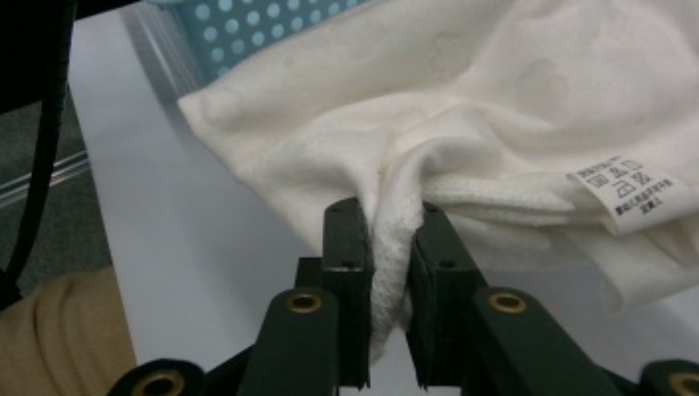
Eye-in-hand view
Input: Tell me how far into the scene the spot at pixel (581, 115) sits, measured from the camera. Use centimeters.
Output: About 11.0 centimeters from the camera.
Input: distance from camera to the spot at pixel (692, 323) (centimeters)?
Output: I'd estimate 19.0 centimeters.
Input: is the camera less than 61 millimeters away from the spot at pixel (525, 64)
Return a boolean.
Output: False
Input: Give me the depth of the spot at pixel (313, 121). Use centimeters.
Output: Around 12.6 centimeters.
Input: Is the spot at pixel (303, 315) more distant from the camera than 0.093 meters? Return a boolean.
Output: False
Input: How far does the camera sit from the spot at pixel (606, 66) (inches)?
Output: About 4.7 inches.
